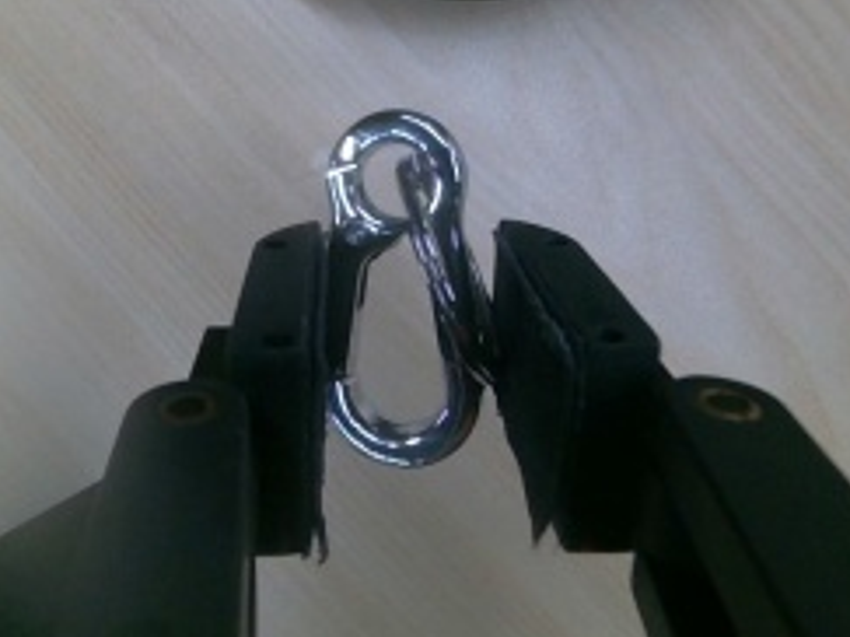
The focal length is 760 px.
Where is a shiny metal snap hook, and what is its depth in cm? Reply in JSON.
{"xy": [400, 442], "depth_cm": 9.4}
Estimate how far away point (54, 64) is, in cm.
17.8
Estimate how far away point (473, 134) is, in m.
0.174
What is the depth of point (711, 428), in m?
0.066
